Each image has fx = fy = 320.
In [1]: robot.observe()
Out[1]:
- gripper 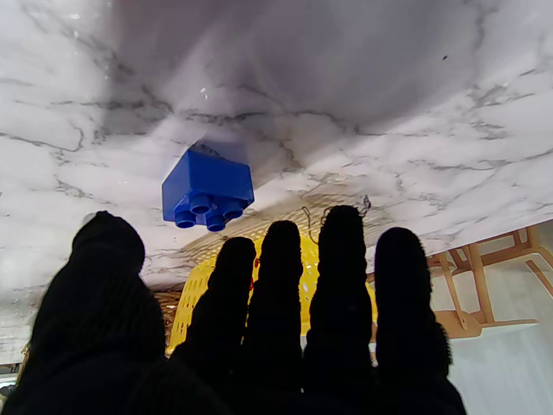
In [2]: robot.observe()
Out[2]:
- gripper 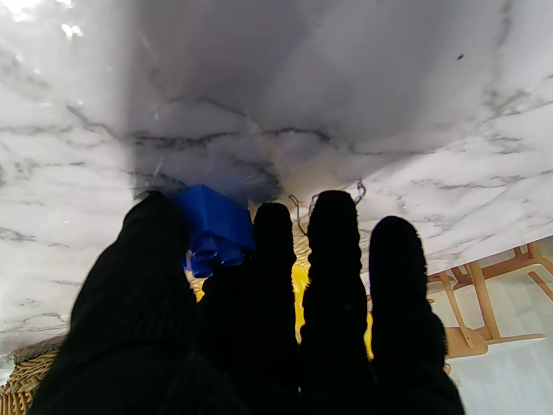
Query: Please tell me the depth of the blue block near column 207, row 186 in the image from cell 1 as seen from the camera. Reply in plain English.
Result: About 12.8 cm from the camera.
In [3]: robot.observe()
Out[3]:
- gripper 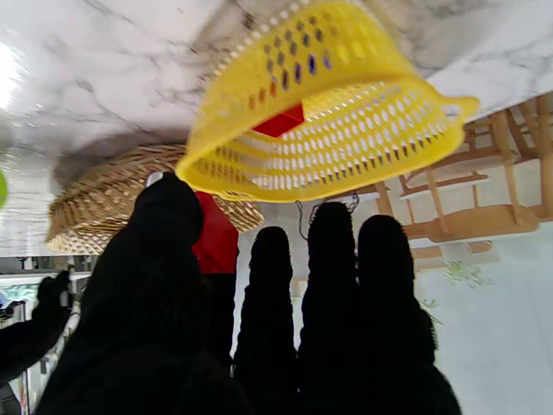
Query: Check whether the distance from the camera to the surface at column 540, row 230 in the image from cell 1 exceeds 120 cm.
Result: No.
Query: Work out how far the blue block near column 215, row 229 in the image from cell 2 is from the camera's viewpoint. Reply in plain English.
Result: Roughly 10.5 cm from the viewpoint.
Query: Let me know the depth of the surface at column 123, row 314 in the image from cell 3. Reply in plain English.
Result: The depth is 5.8 cm.
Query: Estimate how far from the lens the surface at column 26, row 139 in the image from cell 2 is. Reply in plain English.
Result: Somewhere near 7.9 cm.
